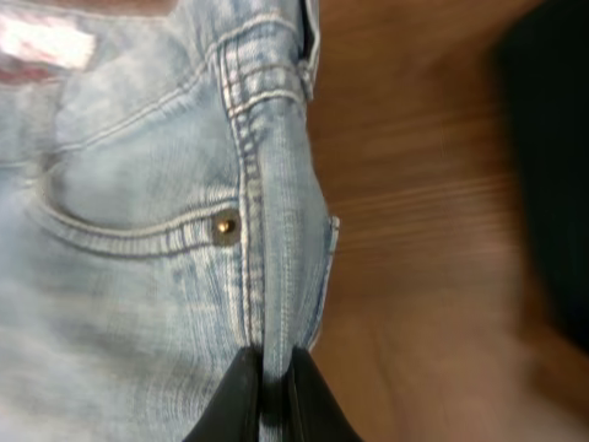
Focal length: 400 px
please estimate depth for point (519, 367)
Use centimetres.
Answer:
14.8cm
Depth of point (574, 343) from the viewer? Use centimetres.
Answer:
14.5cm
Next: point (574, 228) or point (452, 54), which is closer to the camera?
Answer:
point (574, 228)
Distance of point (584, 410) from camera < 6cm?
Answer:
no
